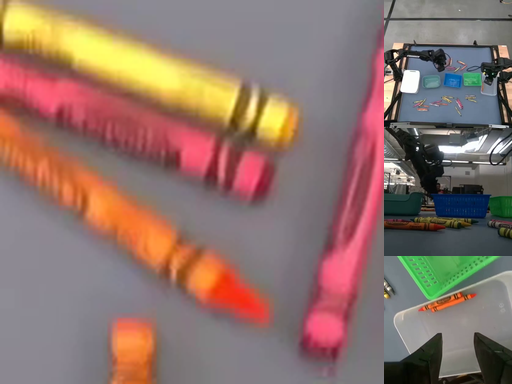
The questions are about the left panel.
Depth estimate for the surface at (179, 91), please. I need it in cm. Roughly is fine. 17 cm, roughly.
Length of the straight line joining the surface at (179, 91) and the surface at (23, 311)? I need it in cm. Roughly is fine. 6 cm
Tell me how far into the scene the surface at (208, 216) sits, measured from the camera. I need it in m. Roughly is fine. It's 0.17 m away.
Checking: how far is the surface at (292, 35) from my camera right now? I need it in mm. About 186 mm.
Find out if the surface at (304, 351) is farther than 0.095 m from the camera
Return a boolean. True
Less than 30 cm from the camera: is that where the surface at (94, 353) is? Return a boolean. True
